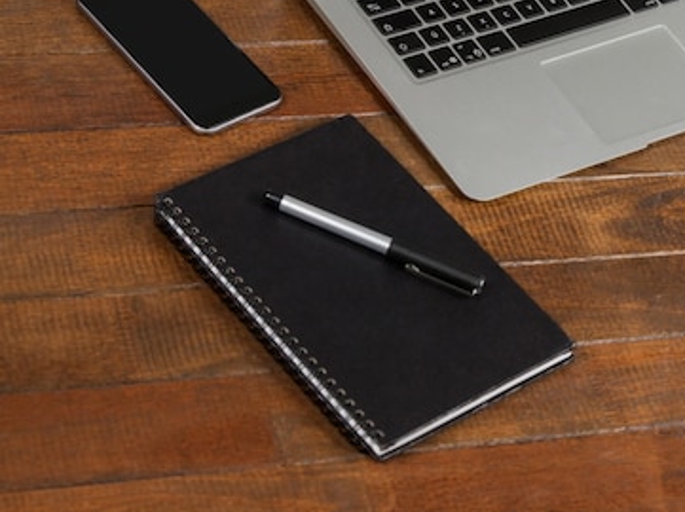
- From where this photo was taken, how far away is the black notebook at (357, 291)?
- 156.2 centimeters
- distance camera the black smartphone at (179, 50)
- 169.3 centimeters
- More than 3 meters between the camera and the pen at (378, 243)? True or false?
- false
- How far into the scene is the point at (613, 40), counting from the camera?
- 174.2 centimeters
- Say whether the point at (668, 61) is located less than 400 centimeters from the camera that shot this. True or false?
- true
